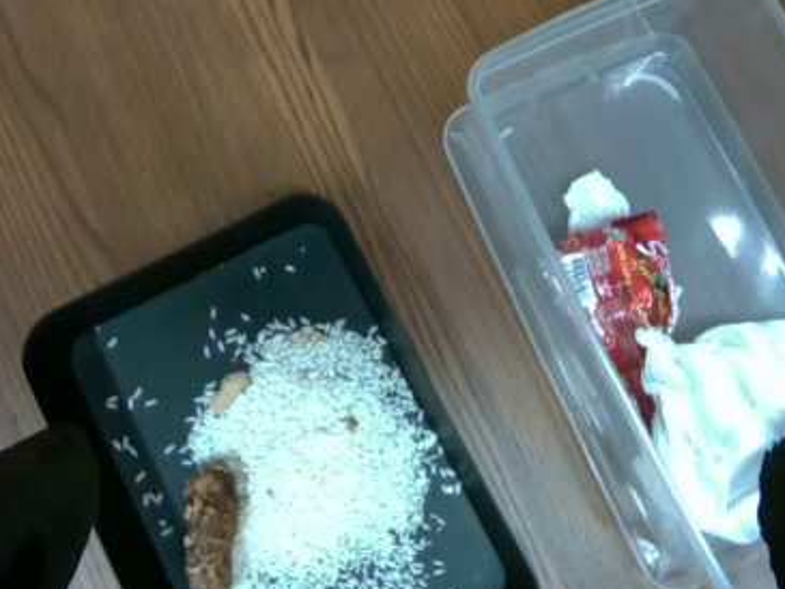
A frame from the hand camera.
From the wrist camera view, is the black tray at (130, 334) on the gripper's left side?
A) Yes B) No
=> A) Yes
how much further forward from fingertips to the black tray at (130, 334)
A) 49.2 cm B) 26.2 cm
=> B) 26.2 cm
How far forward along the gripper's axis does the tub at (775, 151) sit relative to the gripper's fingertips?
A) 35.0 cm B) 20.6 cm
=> A) 35.0 cm
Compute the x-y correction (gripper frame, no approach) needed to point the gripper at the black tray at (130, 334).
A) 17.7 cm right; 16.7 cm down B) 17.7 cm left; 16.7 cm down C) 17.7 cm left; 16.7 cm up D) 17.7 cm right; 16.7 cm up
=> B) 17.7 cm left; 16.7 cm down
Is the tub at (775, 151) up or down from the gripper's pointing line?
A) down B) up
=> A) down
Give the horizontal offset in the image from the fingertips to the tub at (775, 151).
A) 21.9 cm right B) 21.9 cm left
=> A) 21.9 cm right
